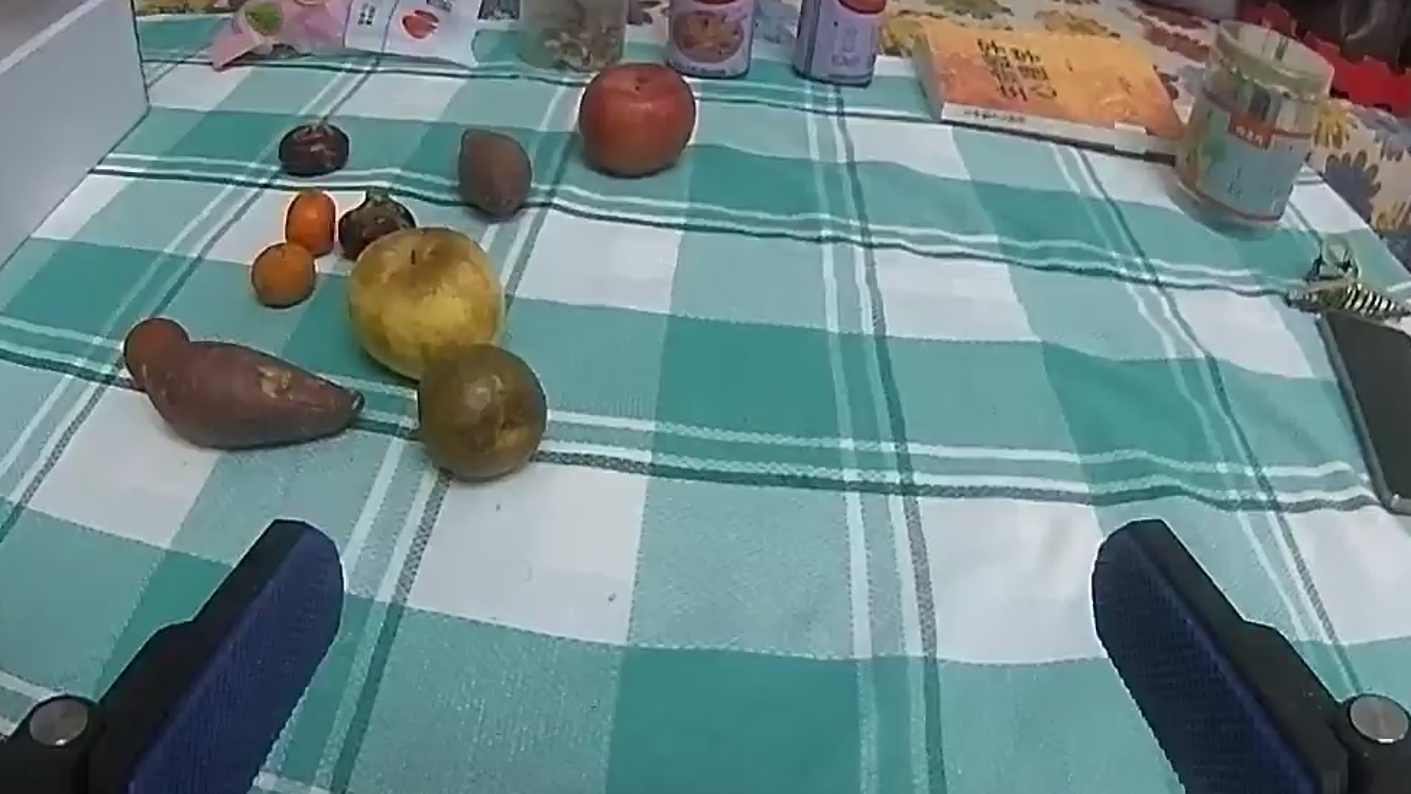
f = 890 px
To place the yellow-green fruit @ (x=421, y=297) at the apple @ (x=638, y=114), which direction across the image would it travel, left or right?
Answer:
right
In terms of the image's left and right, which way does the apple go to reach the sweet potato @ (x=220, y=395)?
Answer:
left
The apple wider than 10 centimetres?
Answer:
no
Toward the apple: does the yellow-green fruit @ (x=421, y=297) go closer to the camera or farther from the camera?
Answer:
farther
